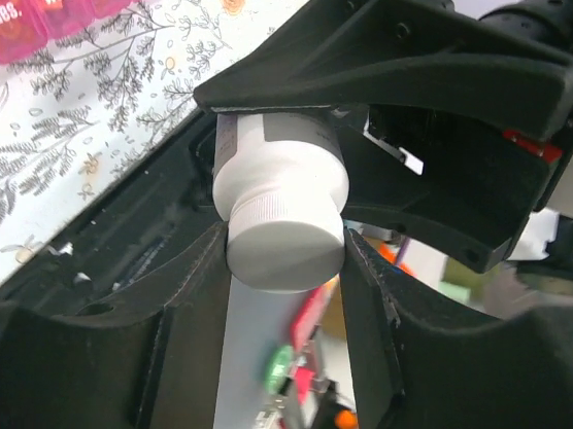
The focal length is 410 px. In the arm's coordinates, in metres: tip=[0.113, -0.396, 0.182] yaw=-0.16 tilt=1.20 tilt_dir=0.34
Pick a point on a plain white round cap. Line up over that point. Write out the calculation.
Plain white round cap: at (284, 247)
Where the gripper would land: (9, 170)
Offset right in the image ≈ -0.022 m, after correcting for the viewing angle (in raw pixels, the point is right of the landing spot)
Offset up in the image ≈ 0.009 m, after correcting for the viewing angle (in raw pixels, the point is below the landing spot)
Image right, in the arm's axes = (cos(yaw), sin(yaw)) = (cos(-0.16), sin(-0.16)) = (0.987, -0.159)
Image up, in the arm's axes = (-sin(yaw), cos(yaw)) = (0.159, 0.987)
Move = offset right × image right + offset up × image up = -0.022 × (0.987, -0.159) + 0.009 × (0.159, 0.987) = (-0.020, 0.012) m
New position = tip + move = (0.113, -0.396) + (-0.020, 0.012) = (0.093, -0.384) m
Distance to move = √((-0.020)² + 0.012²) = 0.023 m
Lined up already (within 0.02 m)? 0.023 ≥ 0.02, so no
